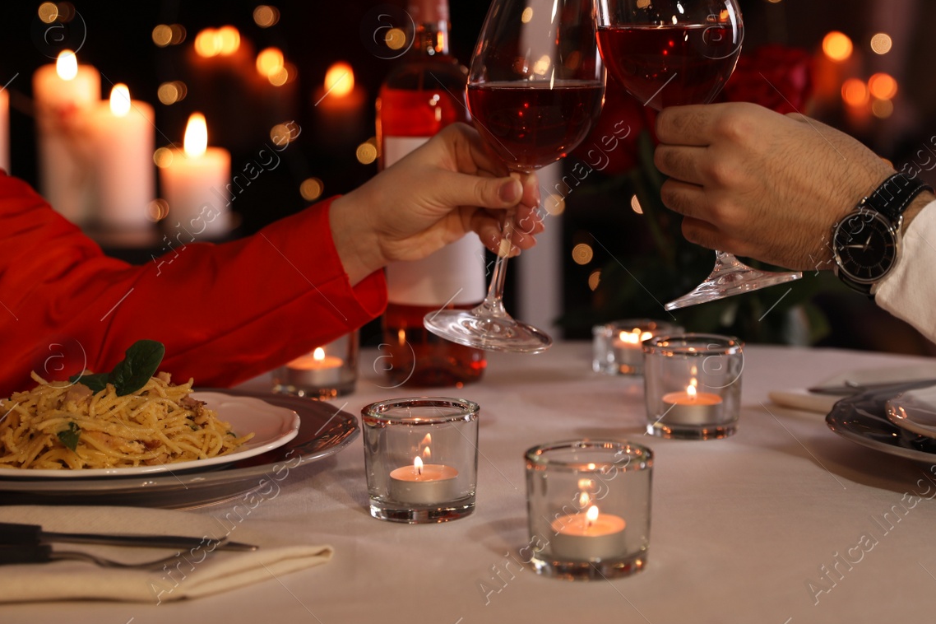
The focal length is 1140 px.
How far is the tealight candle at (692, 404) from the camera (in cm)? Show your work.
Endpoints: (662, 400), (722, 400)
Real size ≈ 5.5 cm
Size in the image = 722 - 662 = 60 px
Distance from the camera = focal length · real size / size in the image = 1140 · 5.5 / 60 = 104.5 cm
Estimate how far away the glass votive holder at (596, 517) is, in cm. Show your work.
Endpoints: (588, 439), (588, 579)
Real size ≈ 8.5 cm
Size in the image = 579 - 439 = 140 px
Distance from the camera = focal length · real size / size in the image = 1140 · 8.5 / 140 = 69.2 cm
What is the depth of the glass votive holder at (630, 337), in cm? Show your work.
Endpoints: (592, 329), (683, 329)
Real size ≈ 10.8 cm
Size in the image = 683 - 592 = 91 px
Distance from the camera = focal length · real size / size in the image = 1140 · 10.8 / 91 = 135.3 cm
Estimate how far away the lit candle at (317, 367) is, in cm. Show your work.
Endpoints: (285, 366), (343, 362)
Real size ≈ 6.4 cm
Size in the image = √((343 - 285)² + (366 - 362)²) = 58 px
Distance from the camera = focal length · real size / size in the image = 1140 · 6.4 / 58 = 125.8 cm
